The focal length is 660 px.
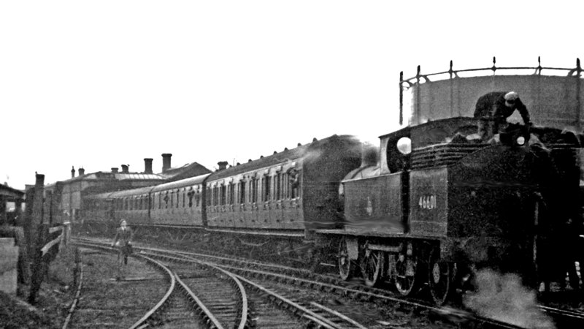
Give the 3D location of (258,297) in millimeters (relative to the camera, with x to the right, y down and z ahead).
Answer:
(-602, 2364, 11641)

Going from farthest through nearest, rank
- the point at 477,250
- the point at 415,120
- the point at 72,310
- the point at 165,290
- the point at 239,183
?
the point at 415,120 > the point at 239,183 > the point at 165,290 > the point at 72,310 > the point at 477,250

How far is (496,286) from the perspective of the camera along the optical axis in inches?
336

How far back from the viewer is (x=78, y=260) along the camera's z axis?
18375 millimetres

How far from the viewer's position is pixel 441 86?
82.1 feet

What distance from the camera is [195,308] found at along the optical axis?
10328 mm

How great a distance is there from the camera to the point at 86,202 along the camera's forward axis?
4972 centimetres

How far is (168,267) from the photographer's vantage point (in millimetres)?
18203

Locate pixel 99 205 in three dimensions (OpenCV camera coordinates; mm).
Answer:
(-13536, 2902, 46156)

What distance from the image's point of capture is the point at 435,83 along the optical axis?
25203mm

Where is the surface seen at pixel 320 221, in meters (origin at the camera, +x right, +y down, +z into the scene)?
(0.65, 1.30, 14.83)

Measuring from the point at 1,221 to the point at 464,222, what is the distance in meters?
8.50

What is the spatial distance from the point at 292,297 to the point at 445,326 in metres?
3.68

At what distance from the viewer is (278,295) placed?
36.3 ft

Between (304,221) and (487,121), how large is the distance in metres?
6.62

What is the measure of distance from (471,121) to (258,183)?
401 inches

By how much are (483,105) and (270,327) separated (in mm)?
4292

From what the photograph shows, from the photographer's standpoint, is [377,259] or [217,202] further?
[217,202]

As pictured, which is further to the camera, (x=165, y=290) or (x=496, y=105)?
(x=165, y=290)

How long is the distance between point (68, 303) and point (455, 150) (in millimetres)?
6762

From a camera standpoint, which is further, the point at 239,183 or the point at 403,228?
the point at 239,183

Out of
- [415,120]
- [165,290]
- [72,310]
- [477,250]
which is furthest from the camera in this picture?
[415,120]

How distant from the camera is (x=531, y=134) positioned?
9.05 metres
